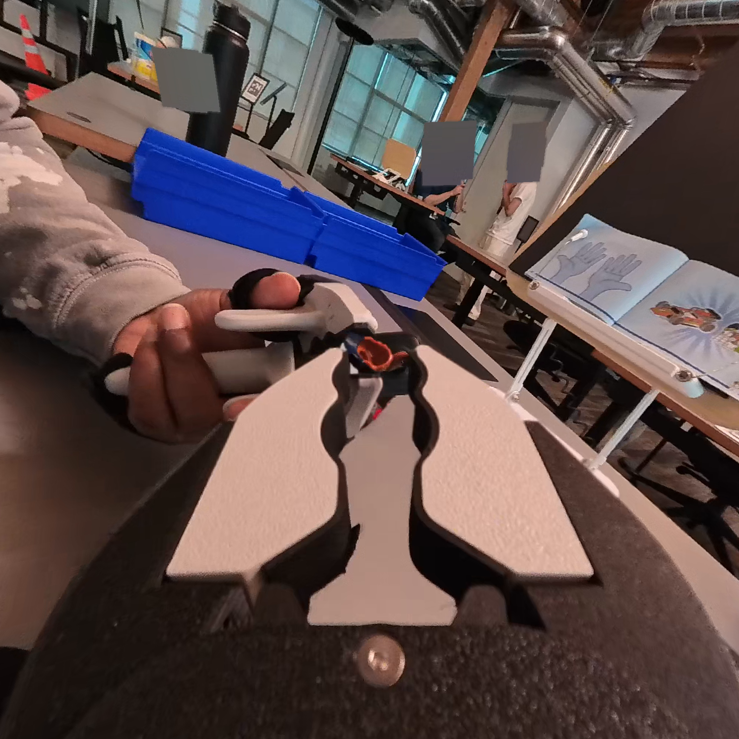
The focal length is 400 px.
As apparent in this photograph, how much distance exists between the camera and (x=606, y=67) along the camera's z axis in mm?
4305

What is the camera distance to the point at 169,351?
19.2cm

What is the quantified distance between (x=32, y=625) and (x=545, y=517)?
0.692 feet

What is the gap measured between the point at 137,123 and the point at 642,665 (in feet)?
4.010

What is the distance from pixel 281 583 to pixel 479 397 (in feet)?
0.206

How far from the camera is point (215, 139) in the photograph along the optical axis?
3.066 feet

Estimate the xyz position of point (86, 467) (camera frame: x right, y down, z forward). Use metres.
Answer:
(-0.165, 0.058, 0.237)

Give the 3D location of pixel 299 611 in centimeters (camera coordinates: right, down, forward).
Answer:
(-1.0, 3.5, 5.7)

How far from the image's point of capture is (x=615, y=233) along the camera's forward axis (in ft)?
1.531

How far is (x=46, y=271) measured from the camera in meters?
0.266

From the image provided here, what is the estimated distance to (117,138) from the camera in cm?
72.7

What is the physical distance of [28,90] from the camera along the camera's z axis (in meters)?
1.220

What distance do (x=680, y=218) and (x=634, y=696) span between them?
53.3cm

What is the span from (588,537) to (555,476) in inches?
0.55

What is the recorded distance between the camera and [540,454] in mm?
84

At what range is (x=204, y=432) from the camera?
0.208 m

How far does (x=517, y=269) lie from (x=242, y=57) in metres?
0.801

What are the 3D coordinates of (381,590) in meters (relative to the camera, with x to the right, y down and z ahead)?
(0.008, 0.138, 0.244)
